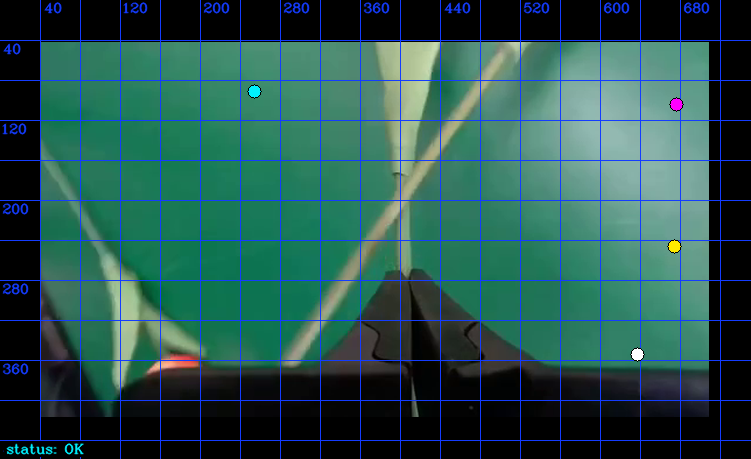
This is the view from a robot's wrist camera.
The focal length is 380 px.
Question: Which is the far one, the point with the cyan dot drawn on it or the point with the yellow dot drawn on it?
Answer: point with the cyan dot drawn on it

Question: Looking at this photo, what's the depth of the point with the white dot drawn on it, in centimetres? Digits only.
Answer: 15.6

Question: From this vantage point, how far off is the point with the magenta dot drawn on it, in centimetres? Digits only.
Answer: 14.8

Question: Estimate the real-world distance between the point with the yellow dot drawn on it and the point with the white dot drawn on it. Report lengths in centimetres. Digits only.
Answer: 4.7

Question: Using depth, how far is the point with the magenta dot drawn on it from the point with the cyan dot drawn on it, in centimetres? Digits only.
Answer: 21.2

